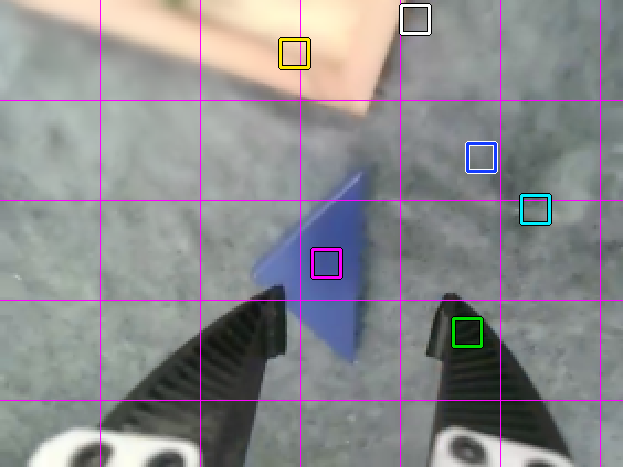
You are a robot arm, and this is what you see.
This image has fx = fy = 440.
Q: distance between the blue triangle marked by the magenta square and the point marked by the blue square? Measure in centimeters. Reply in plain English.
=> roughly 5.9 cm
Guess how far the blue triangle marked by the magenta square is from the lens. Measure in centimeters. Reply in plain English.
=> 14.5 cm from the camera.
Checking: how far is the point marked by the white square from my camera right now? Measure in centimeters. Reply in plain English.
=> The camera is 12.5 cm from the point marked by the white square.
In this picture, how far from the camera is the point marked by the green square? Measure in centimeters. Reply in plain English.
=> The camera is 10.7 cm from the point marked by the green square.
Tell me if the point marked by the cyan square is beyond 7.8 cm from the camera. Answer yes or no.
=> Yes
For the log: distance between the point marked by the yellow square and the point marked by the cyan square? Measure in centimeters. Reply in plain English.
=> It comes to 9.0 cm.
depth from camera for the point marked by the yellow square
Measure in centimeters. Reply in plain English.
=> Around 12.2 cm.
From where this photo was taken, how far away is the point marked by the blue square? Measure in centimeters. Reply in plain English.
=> Maybe 13.7 cm.
